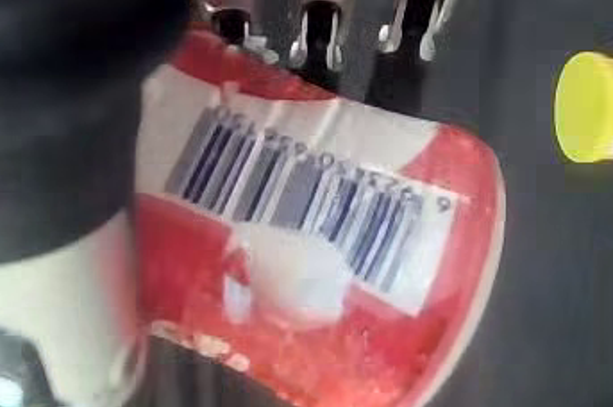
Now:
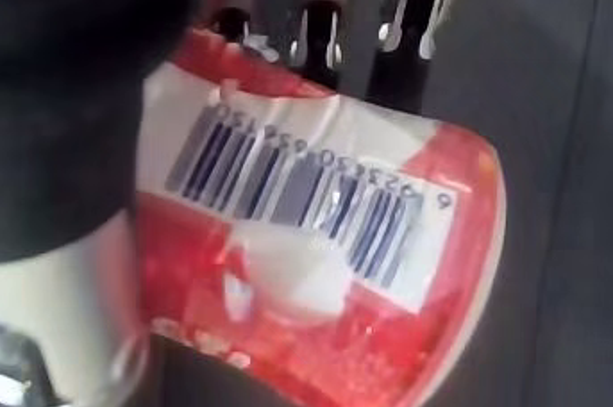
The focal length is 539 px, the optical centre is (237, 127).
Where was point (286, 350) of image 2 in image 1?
moved
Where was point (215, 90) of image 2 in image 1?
moved
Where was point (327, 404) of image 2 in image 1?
moved
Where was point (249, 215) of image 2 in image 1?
moved
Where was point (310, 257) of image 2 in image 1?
moved
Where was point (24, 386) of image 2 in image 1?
on the gripper
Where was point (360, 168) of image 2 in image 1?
moved
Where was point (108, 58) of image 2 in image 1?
on the gripper
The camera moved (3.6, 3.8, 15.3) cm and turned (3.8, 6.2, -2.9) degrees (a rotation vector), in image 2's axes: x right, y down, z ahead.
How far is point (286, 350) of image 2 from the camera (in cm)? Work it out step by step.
Same point in image 1: it moved, so can't triangulate
Depth by eye: about 9.0 cm
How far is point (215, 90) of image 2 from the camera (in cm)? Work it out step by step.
Same point in image 1: it moved, so can't triangulate
Depth by eye: about 9.9 cm
